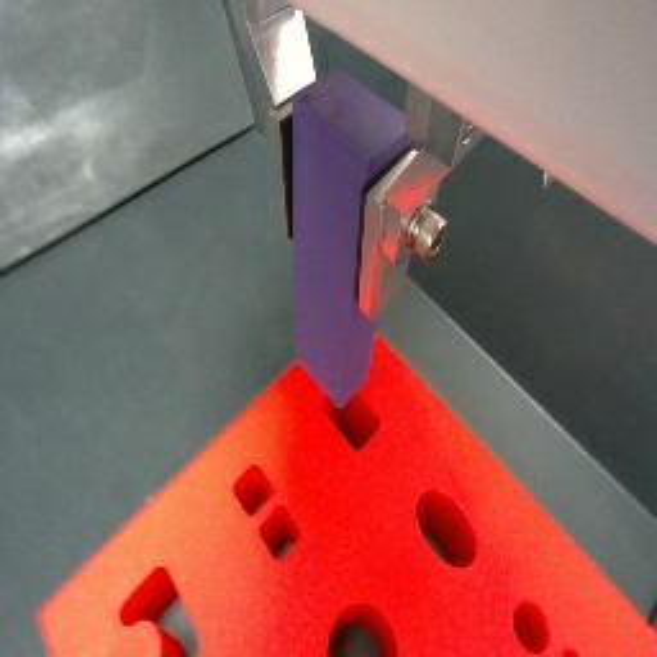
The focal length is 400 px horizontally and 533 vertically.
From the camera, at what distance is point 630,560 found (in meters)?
0.268

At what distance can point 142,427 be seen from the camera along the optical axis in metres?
0.306

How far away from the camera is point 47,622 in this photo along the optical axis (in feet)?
0.658

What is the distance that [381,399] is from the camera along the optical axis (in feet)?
0.869

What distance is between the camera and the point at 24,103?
37.6 cm

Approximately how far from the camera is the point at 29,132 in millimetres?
377

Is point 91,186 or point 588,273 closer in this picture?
point 588,273

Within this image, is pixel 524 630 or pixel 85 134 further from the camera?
pixel 85 134

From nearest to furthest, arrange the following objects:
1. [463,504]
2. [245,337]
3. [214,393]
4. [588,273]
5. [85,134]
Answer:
[463,504] < [588,273] < [214,393] < [245,337] < [85,134]

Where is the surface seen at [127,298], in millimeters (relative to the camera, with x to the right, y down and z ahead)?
(-177, -20, 363)

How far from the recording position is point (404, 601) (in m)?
0.209

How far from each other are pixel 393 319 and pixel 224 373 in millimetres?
151

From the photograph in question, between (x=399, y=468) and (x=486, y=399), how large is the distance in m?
0.120

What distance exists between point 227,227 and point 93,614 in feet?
0.918

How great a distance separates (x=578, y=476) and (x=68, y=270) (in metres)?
0.456

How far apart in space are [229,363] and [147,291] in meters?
0.102

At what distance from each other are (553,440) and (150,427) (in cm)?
31.1

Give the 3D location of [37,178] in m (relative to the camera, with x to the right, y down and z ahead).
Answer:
(-0.272, -0.108, 0.380)

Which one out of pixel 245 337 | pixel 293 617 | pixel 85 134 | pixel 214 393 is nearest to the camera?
pixel 293 617

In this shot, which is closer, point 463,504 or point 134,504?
point 463,504

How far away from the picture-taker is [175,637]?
239 mm

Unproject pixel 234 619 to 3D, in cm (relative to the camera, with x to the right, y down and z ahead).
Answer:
(-4.4, 11.2, 20.3)

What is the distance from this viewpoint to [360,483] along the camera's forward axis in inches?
9.37
